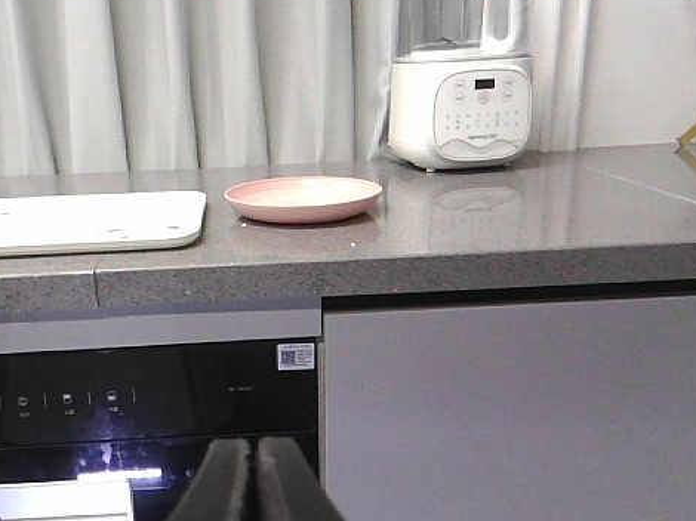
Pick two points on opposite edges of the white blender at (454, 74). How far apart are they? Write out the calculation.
Actual size ≈ 21.2 cm
Edges: (391, 74), (530, 74)
Apparent size = 530 − 391 = 139 px
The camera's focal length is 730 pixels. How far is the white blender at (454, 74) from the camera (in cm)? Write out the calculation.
Depth = focal length × actual size / apparent size = 730 × 21.2 / 139 = 111.3 cm
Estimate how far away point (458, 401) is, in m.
0.802
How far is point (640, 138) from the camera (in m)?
1.340
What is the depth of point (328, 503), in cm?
9.3
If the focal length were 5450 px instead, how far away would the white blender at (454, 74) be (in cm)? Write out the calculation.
Depth = focal length × actual size / apparent size = 5450 × 21.2 / 139 = 831.2 cm
